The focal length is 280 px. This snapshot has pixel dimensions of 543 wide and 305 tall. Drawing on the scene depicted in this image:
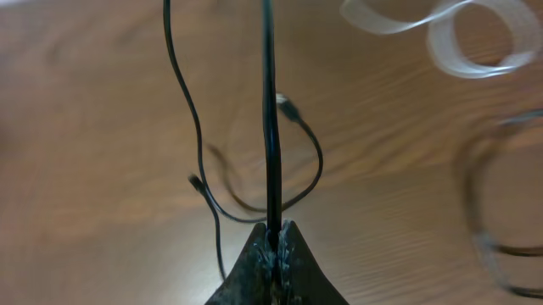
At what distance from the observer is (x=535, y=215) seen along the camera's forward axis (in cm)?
32.0

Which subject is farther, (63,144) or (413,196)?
(63,144)

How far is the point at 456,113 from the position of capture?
13.13 inches

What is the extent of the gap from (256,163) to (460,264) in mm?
271

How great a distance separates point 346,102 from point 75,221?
1.268 feet

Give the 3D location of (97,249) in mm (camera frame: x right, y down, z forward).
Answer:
(-225, 129, 357)

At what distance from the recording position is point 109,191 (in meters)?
0.361

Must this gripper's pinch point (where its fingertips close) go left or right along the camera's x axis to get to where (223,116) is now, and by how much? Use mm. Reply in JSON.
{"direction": "left", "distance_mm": 58}

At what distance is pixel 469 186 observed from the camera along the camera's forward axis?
327mm

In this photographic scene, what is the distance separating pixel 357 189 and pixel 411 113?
11.5 centimetres

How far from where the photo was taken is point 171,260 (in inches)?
13.76

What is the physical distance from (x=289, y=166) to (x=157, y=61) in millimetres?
224

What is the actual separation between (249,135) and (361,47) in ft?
0.592

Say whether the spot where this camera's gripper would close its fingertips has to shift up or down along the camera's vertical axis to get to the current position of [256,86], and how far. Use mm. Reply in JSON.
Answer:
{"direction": "up", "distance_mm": 118}

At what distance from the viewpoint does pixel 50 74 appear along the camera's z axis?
37.7 centimetres

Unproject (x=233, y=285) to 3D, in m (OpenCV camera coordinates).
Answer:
(-0.008, 0.030, 0.060)

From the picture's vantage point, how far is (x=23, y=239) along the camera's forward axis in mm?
366

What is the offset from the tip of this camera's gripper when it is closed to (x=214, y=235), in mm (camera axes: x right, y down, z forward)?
(-69, 72, 252)

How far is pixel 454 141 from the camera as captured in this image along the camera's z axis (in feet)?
1.088

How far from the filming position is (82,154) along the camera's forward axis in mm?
366

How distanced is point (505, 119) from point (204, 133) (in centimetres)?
37.0

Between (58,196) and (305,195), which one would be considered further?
(58,196)

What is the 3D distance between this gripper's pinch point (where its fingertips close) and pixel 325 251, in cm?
26.6

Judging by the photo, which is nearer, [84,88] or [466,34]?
[466,34]

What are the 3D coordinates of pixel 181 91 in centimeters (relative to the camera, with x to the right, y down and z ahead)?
(-11.5, -7.9, 36.1)
